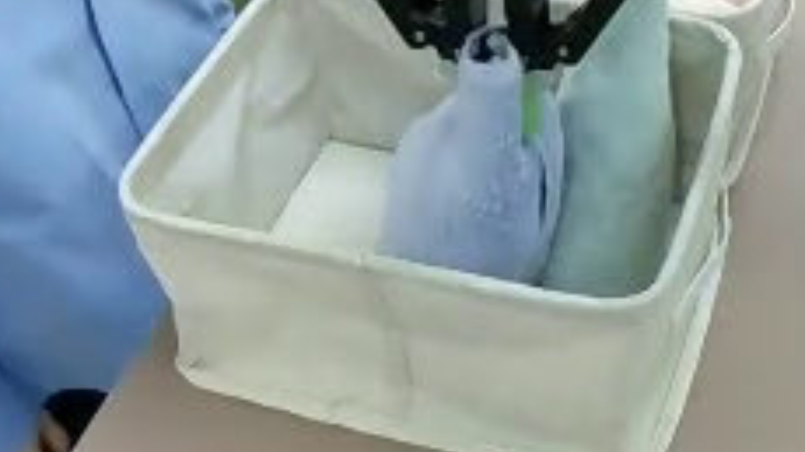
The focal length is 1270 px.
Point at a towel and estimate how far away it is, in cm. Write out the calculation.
Location: (481, 159)
Opposite edges: (403, 136), (561, 168)
Size in the image = √((561 − 403)² + (168 − 136)²) = 161 px
Physical size ≈ 7.5 cm
Distance = focal length × physical size / size in the image = 1270 × 7.5 / 161 = 59.2 cm
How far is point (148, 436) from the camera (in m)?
0.673
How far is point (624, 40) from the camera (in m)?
0.621
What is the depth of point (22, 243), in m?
0.774
